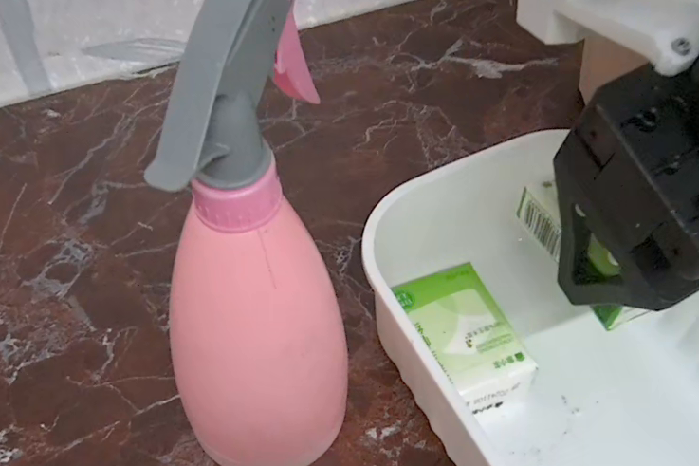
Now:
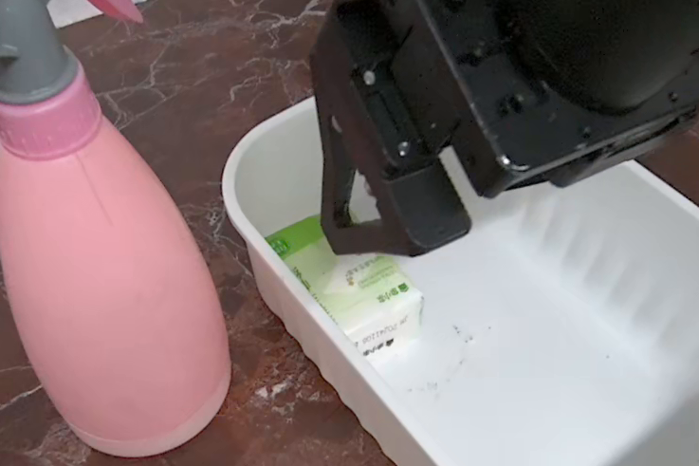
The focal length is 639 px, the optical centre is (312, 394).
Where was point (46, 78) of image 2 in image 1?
[247, 170]
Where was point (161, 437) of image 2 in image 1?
[280, 463]
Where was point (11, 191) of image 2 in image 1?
[198, 253]
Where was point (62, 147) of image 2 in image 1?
[248, 224]
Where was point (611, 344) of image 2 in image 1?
out of view
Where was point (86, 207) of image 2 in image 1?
[259, 273]
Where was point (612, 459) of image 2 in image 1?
out of view
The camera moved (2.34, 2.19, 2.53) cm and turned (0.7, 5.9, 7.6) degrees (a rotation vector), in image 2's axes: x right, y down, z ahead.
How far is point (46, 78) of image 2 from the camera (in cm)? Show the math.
Same point in image 1: (247, 170)
Lens distortion: small, but non-square pixels can throw off triangulation
Depth ≈ 17.9 cm
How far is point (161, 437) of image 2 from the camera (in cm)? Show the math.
Same point in image 1: (280, 463)
Lens distortion: small
Without the rotation = (280, 463) rotated by (-0.7, -5.9, -7.6) degrees = (224, 480)
Parallax in x = 224 − 161 = 63 px
Pixels from centre = 224 − 312 = -88 px
Depth = (focal length × move right − pixels from centre × move ahead) ÷ parallax = (639 × 2.34 − (-88) × 2.53) ÷ 63 = (1495.26 − (-222.64)) ÷ 63 = 1717.9 ÷ 63 = 27.3 cm
